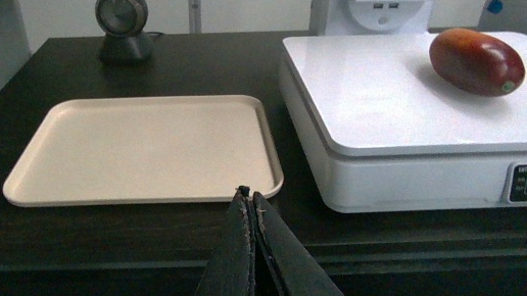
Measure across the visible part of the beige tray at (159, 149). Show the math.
Actual size ~ 30.2 cm
Opposite edges: (22, 153), (274, 146)
Apparent size = sqrt((274 - 22)**2 + (153 - 146)**2) = 252 px
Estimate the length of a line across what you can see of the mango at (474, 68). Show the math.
Actual size ~ 6.2 cm
Opposite edges: (467, 91), (486, 34)
Apparent size = sqrt((486 - 467)**2 + (91 - 34)**2) = 60 px
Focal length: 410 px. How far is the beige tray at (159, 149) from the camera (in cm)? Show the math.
Depth = focal length * actual size / apparent size = 410 * 30.2 / 252 = 49.1 cm
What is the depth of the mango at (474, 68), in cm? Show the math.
Depth = focal length * actual size / apparent size = 410 * 6.2 / 60 = 42.4 cm
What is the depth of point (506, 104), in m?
0.411
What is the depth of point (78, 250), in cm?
37.9
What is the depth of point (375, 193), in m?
0.371
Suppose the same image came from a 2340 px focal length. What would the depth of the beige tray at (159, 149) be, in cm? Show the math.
Depth = focal length * actual size / apparent size = 2340 * 30.2 / 252 = 280.4 cm
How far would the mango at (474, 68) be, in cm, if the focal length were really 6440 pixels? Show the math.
Depth = focal length * actual size / apparent size = 6440 * 6.2 / 60 = 665.5 cm
